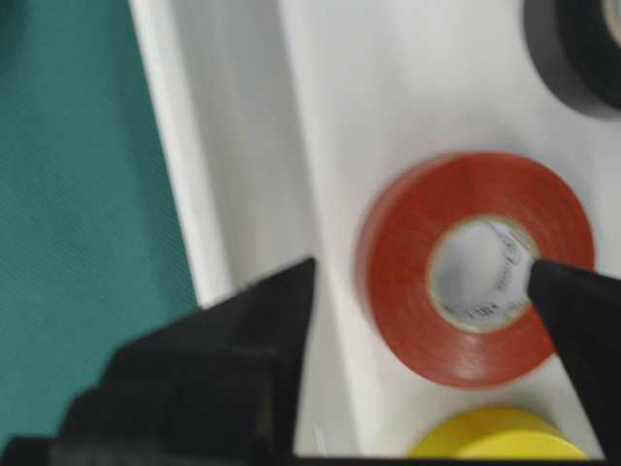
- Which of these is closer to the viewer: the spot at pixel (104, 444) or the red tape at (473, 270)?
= spot at pixel (104, 444)
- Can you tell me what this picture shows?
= Dark gripper fingers reach over a white tray-like surface with red, yellow and black rolls of tape, next to a teal surface on the left.
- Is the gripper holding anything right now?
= No, its jaws are open
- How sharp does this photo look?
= Soft and somewhat blurry
